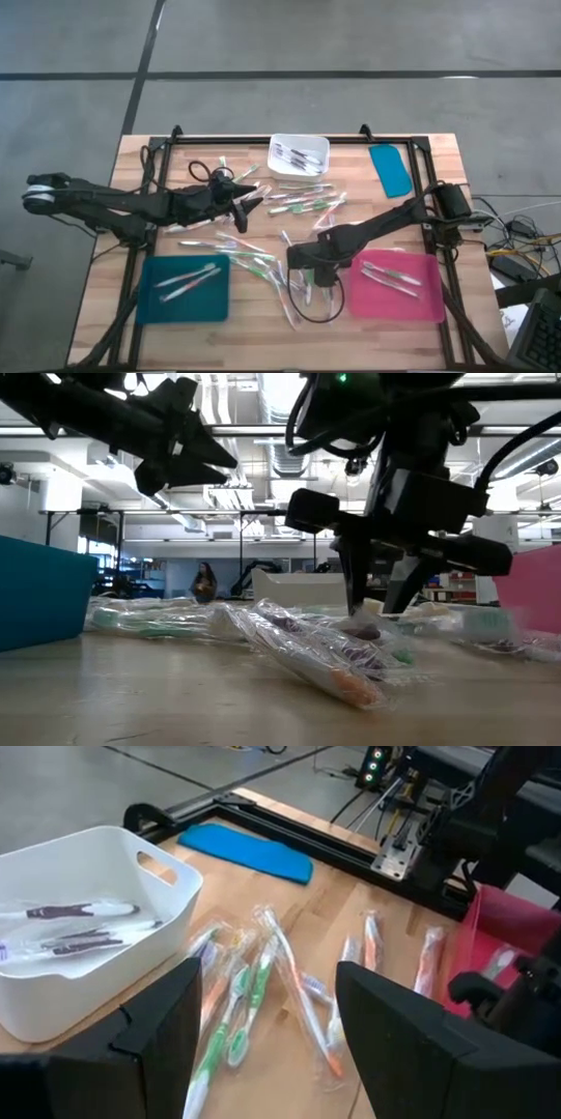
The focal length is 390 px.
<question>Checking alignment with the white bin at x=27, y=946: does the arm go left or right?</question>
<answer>left</answer>
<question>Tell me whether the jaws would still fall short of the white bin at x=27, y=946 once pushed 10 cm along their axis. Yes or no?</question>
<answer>yes</answer>
